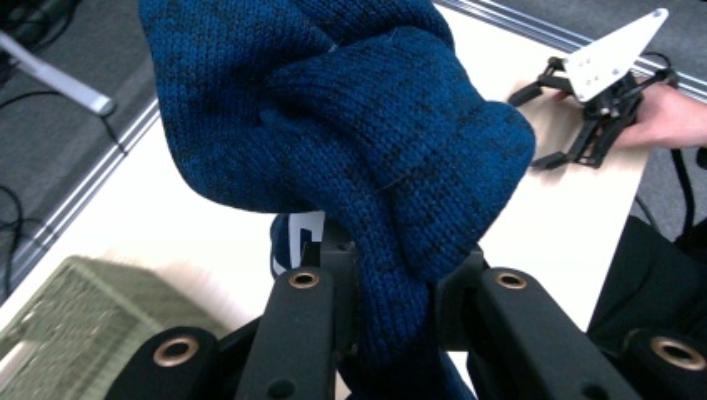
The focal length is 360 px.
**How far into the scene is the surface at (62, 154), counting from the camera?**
51.8 in.

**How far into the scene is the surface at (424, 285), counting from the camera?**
3.2 in.

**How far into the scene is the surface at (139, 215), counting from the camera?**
18.3 in.

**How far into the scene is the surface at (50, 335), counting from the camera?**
14.1 in.

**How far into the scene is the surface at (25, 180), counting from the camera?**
50.8 in.

